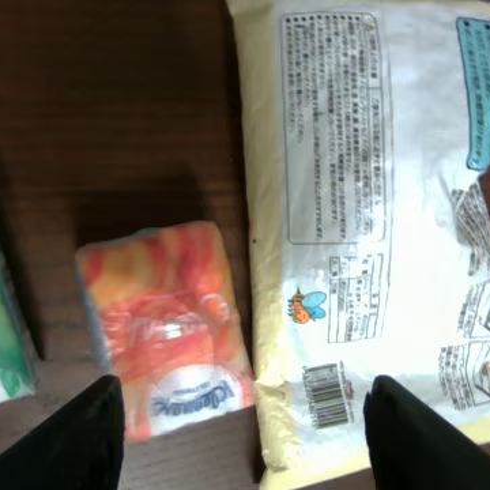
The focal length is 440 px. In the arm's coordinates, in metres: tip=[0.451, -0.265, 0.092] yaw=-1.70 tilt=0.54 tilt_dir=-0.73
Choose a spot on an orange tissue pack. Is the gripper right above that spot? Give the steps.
Orange tissue pack: pixel (154, 274)
Spot straight below the gripper: (180, 339)
Error right in the picture ≈ -0.009 m
Error up in the picture ≈ 0.023 m
Picture right, in the arm's axes = (cos(yaw), sin(yaw)) = (cos(-1.70), sin(-1.70)) = (-0.129, -0.992)
Picture up, in the arm's axes = (-sin(yaw), cos(yaw)) = (0.992, -0.129)
Move = error right * picture right + error up * picture up = -0.009 * (-0.129, -0.992) + 0.023 * (0.992, -0.129) = (0.024, 0.006) m
Target = tip + move = (0.451, -0.265) + (0.024, 0.006) = (0.475, -0.259) m
Distance to move = sqrt(0.024^2 + 0.006^2) = 0.025 m
Lined up (within 0.02 m)? 0.025 >= 0.02, so no
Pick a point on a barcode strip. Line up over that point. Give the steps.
Barcode strip: pixel (321, 379)
Spot straight below the gripper: (180, 339)
Error right in the picture ≈ 0.061 m
Error up in the picture ≈ -0.022 m
Picture right, in the arm's axes = (cos(yaw), sin(yaw)) = (cos(-1.70), sin(-1.70)) = (-0.129, -0.992)
Picture up, in the arm's axes = (-sin(yaw), cos(yaw)) = (0.992, -0.129)
Move = error right * picture right + error up * picture up = 0.061 * (-0.129, -0.992) + (-0.022) * (0.992, -0.129) = (-0.030, -0.058) m
Target = tip + move = (0.451, -0.265) + (-0.030, -0.058) = (0.421, -0.323) m
Distance to move = sqrt((-0.030)^2 + (-0.058)^2) = 0.065 m
Lined up before moving (within 0.02 m)? 0.065 >= 0.02, so no
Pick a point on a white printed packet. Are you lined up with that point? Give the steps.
White printed packet: pixel (376, 75)
Spot straight below the gripper: (180, 339)
Error right in the picture ≈ 0.063 m
Error up in the picture ≈ 0.092 m
Picture right, in the arm's axes = (cos(yaw), sin(yaw)) = (cos(-1.70), sin(-1.70)) = (-0.129, -0.992)
Picture up, in the arm's axes = (-sin(yaw), cos(yaw)) = (0.992, -0.129)
Move = error right * picture right + error up * picture up = 0.063 * (-0.129, -0.992) + 0.092 * (0.992, -0.129) = (0.083, -0.074) m
Target = tip + move = (0.451, -0.265) + (0.083, -0.074) = (0.534, -0.339) m
Distance to move = sqrt(0.083^2 + (-0.074)^2) = 0.111 m
Lined up (within 0.02 m)? 0.111 >= 0.02, so no
